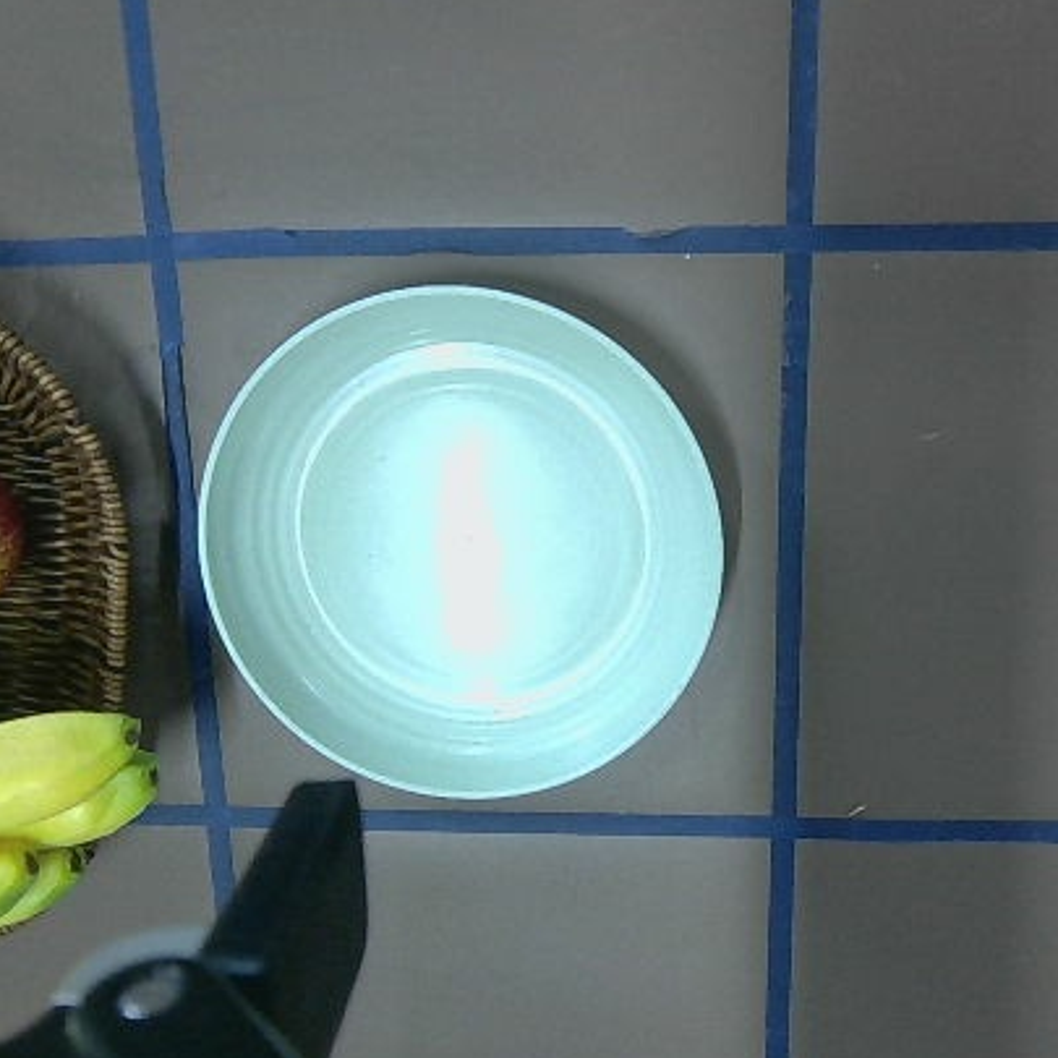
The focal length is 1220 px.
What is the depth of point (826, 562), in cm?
47.3
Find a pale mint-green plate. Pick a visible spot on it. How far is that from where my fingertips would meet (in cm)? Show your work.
Where the fingertips would meet: at (727, 802), depth ≈ 15.9 cm
Pale mint-green plate: at (463, 534), depth ≈ 47.1 cm
Ahead = object depth - fingertip depth = 47.1 - 15.9 = 31.2 cm
Right of the fingertips ≈ -7.9 cm
Down from the fingertips ≈ -2.8 cm
Total distance = √(ahead² + right² + down²) = √(31.2² + (-7.9)² + (-2.8)²) = 32.3 cm
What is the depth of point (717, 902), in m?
0.51
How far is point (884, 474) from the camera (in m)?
0.46
